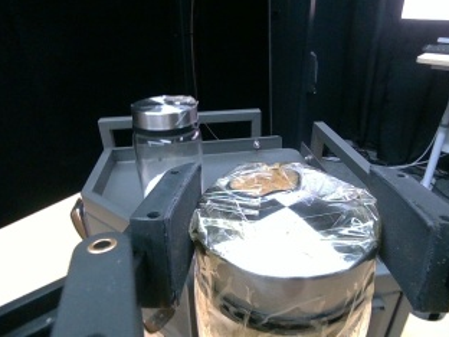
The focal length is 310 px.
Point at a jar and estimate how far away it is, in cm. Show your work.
Pixel: (163, 114)
Edges: (134, 147), (200, 141)
Size in the image = √((200 − 134)² + (147 − 141)²) = 66 px
Physical size ≈ 5.8 cm
Depth = focal length × physical size ÷ size in the image = 310 × 5.8 ÷ 66 = 27.2 cm
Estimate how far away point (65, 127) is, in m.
1.091
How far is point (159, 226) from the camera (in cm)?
7.0
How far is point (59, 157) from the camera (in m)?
1.103
